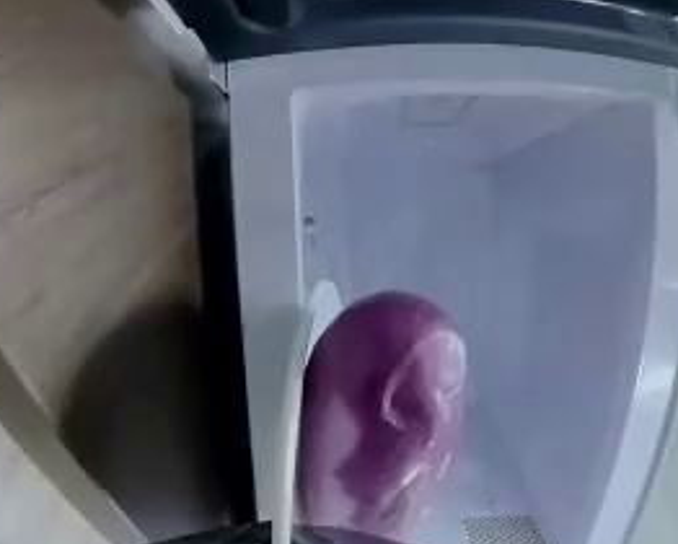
Question: Say which is more distant from the camera: the spot at pixel <467, 242> or the eggplant @ <376, 415>.
Answer: the spot at pixel <467, 242>

Question: Next, the distance between the eggplant @ <376, 415> and the spot at pixel <159, 11>.
Answer: 6.3 inches

Question: the depth at the spot at pixel <159, 11>?
Answer: 4.8 inches

Question: Which has more distance from the camera: the spot at pixel <270, 358> or the spot at pixel <490, 493>?
Answer: the spot at pixel <490, 493>

Question: Does the spot at pixel <143, 490> appear deeper in the image than the spot at pixel <252, 376>? True or false?
Answer: false

